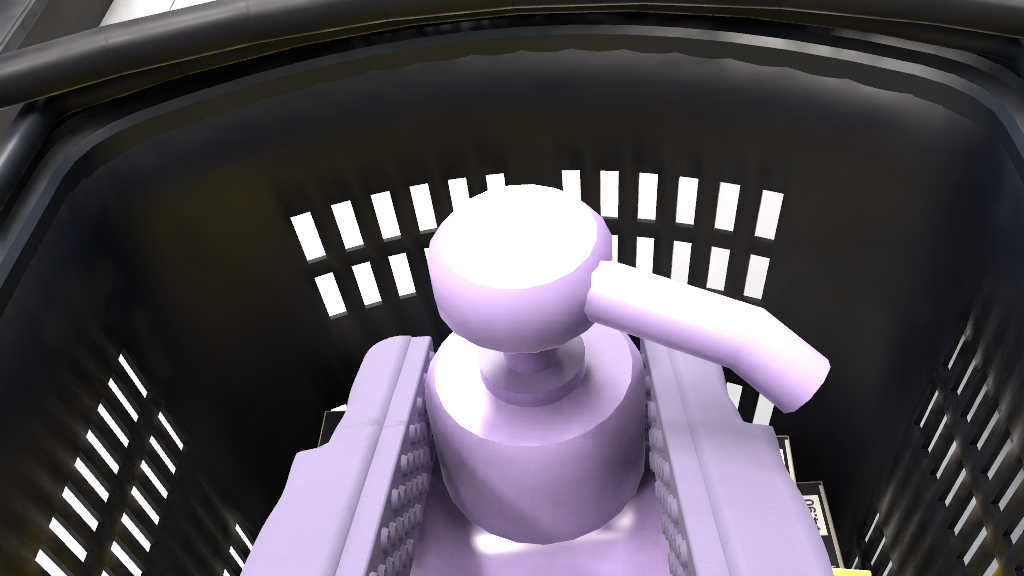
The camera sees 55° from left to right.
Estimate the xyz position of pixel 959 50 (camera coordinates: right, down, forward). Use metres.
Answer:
(0.168, -0.089, 0.367)

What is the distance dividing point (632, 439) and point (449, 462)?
1.09 inches

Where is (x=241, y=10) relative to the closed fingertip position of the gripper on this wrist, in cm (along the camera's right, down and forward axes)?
(-10.8, -12.1, 20.7)

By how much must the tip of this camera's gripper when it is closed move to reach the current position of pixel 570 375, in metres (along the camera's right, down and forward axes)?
(0.004, -0.002, -0.026)

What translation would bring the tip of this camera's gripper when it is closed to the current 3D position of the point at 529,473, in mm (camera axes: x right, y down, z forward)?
(-2, 12, -29)

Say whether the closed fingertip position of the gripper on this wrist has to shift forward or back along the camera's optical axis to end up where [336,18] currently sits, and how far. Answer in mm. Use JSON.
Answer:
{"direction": "forward", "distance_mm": 213}

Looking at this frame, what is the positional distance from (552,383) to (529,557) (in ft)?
0.097

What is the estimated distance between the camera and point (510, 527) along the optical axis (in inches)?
5.89

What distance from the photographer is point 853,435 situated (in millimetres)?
484

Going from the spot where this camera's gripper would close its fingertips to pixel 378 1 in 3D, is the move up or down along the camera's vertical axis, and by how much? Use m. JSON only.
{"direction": "up", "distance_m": 0.126}

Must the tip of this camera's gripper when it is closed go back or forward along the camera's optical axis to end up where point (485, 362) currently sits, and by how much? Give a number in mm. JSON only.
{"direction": "back", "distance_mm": 23}

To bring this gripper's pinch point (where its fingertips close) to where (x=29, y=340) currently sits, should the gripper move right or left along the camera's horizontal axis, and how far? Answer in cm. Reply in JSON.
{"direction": "left", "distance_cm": 17.4}

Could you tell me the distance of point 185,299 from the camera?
44.5cm

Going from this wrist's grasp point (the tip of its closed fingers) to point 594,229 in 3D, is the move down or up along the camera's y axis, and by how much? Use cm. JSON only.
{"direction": "up", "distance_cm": 2.2}

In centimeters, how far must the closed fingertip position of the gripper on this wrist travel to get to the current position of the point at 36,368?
24.8

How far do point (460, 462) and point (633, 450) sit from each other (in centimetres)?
2.6

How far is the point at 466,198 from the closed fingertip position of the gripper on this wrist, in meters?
0.768

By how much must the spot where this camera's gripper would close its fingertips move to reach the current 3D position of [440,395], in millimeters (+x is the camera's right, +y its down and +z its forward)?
(-15, 1, -23)

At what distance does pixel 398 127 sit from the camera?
1.440 feet

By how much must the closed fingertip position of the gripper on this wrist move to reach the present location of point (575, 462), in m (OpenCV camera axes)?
(0.004, 0.010, -0.030)
